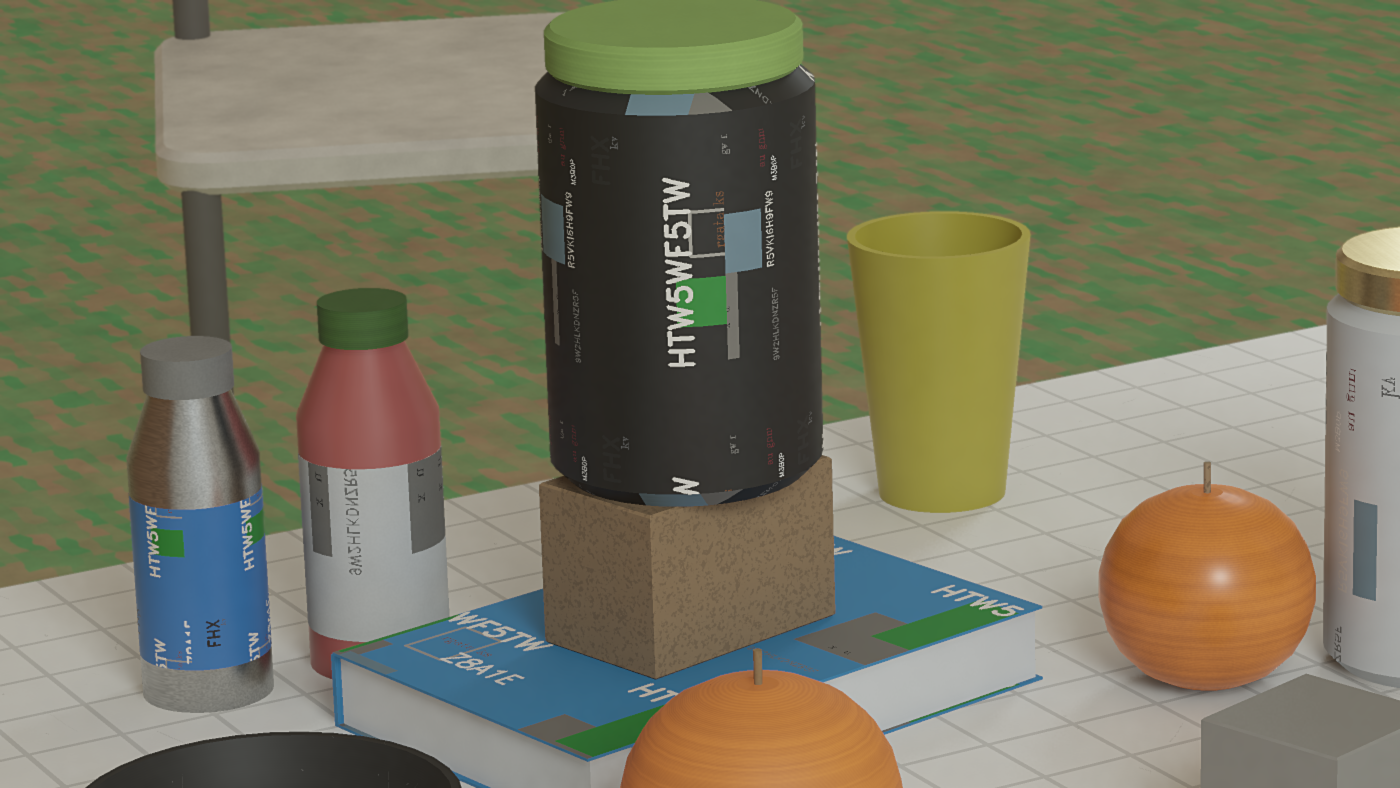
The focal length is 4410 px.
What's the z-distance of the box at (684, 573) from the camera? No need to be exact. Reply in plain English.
The box at (684, 573) sits 5 feet from the camera.

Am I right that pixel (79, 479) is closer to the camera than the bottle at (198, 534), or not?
no

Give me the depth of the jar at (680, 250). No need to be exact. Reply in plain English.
By my estimate, the jar at (680, 250) is 4 feet from the camera.

